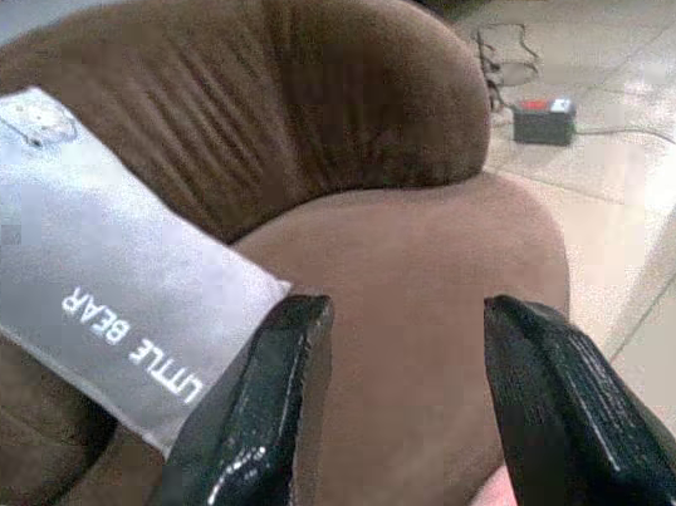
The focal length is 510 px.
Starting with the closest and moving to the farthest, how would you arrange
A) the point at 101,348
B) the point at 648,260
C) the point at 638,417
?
the point at 638,417 → the point at 101,348 → the point at 648,260

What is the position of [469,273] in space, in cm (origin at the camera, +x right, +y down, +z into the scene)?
(16.6, 2.6, 63.5)

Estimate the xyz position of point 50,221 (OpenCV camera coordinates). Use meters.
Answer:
(-0.263, -0.029, 0.484)

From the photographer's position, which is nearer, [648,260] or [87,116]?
[87,116]

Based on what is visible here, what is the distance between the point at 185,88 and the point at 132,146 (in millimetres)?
119

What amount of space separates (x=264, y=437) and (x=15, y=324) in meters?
0.504

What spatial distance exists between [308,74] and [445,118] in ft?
0.734

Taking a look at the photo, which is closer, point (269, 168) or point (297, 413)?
point (297, 413)

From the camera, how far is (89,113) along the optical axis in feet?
2.289

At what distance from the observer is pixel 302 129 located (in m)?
0.835

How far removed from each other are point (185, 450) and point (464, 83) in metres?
0.782

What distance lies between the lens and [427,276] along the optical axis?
639mm

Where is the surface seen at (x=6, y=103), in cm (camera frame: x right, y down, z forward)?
(-33.2, -15.1, 53.6)

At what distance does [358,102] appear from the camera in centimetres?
80.6

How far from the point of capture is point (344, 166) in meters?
0.863

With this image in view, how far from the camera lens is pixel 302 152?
33.38 inches

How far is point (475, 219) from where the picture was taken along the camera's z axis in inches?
28.83

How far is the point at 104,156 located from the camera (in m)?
0.564

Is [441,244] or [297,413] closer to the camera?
[297,413]

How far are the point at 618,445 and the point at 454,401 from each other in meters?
0.486

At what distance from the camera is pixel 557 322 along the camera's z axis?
0.079 m

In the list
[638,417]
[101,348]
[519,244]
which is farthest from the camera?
[519,244]

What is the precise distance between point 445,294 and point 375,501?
249mm
